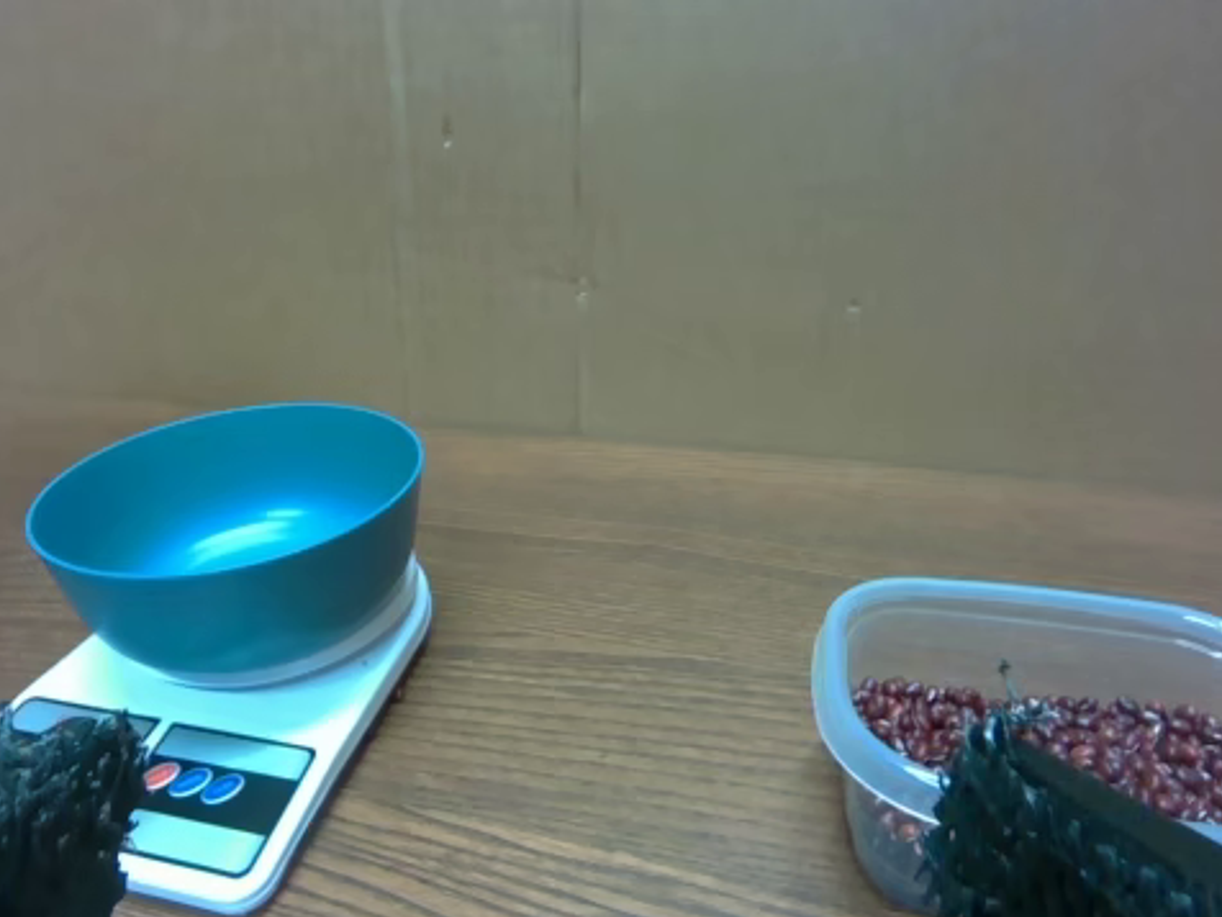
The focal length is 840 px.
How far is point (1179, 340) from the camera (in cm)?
51.2
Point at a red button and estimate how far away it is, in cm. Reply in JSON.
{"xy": [163, 771], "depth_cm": 32.2}
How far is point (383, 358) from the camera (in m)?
0.681
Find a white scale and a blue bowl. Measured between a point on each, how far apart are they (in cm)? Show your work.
White scale: at (255, 746), depth ≈ 33.0 cm
Blue bowl: at (222, 535), depth ≈ 43.4 cm
Offset in the image plane ≈ 9.1 cm
Depth offset = 43.4 - 33.0 = 10.4 cm
Straight-line distance = √(offset in the image plane² + depth offset²) = √(9.1² + 10.4²) = 13.8 cm
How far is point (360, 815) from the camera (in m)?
0.325
